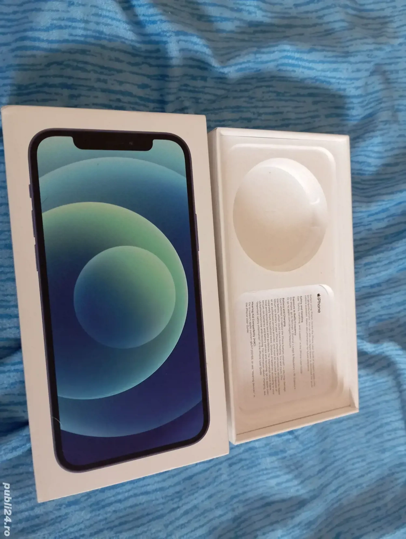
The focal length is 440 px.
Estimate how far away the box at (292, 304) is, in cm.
24.7
